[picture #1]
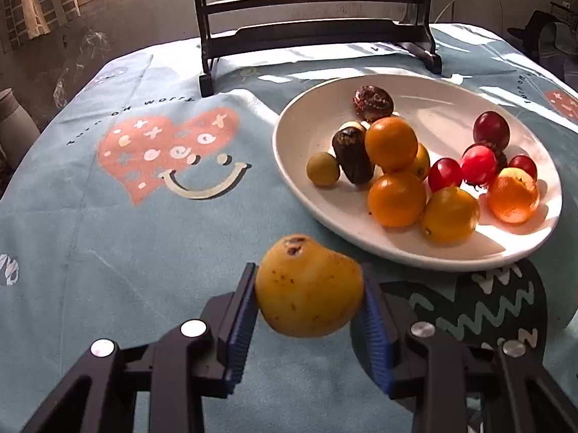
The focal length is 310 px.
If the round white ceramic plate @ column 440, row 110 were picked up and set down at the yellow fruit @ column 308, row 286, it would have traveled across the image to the left.
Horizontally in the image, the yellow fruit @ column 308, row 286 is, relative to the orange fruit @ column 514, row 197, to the left.
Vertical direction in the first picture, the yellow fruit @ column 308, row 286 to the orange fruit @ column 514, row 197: up.
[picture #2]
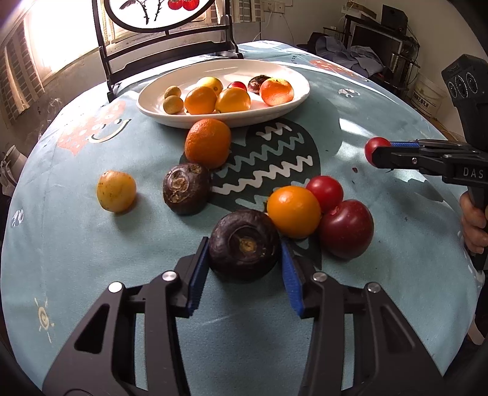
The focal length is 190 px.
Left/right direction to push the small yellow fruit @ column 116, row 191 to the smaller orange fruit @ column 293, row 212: right.
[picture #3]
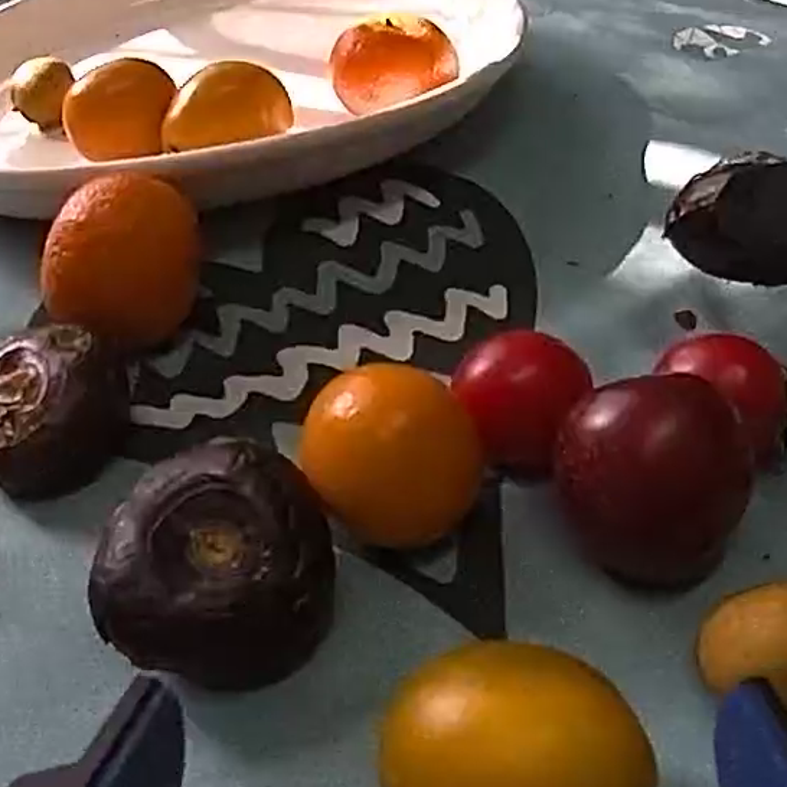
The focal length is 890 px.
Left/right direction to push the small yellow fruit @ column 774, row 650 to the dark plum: left.
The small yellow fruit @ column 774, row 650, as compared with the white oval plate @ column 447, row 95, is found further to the right in the image.
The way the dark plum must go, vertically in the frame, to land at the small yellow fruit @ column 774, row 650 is down.
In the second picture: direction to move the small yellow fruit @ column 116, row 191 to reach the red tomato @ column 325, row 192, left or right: right
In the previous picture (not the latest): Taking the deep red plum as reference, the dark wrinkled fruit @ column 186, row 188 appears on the left side in the photo.
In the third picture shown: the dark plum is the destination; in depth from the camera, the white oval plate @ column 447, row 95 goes closer
